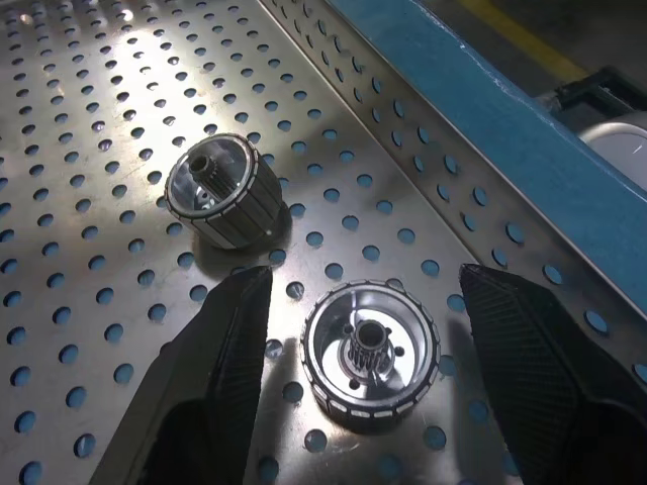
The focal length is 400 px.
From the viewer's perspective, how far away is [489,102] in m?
0.156

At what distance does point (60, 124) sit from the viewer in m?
0.186

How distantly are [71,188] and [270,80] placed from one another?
10.2 cm

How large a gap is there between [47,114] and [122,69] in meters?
0.044

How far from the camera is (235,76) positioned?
0.196m

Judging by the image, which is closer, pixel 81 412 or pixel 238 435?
pixel 238 435

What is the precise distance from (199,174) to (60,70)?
0.146 metres

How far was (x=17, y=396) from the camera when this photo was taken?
0.124 metres

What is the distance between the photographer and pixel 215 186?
0.132m

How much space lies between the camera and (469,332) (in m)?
0.127

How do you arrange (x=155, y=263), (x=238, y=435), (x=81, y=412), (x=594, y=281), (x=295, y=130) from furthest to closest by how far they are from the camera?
(x=295, y=130) > (x=155, y=263) > (x=81, y=412) > (x=594, y=281) > (x=238, y=435)

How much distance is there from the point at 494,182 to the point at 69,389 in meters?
0.148

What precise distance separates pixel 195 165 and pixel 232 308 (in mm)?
73

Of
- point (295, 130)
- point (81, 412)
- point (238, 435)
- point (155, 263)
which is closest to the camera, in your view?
point (238, 435)

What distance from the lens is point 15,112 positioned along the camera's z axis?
0.193 m

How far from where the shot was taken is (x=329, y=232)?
148mm

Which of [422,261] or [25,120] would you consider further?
[25,120]

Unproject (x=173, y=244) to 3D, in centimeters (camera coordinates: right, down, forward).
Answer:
(-5.7, 0.0, 15.0)

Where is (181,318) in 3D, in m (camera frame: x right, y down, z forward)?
(-0.048, 0.025, 0.135)

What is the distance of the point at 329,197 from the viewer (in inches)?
6.20

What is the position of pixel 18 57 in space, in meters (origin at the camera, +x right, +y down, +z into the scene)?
(-0.168, -0.104, 0.216)

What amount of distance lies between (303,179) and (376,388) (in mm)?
87

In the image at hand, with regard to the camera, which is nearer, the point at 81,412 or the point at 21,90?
the point at 81,412
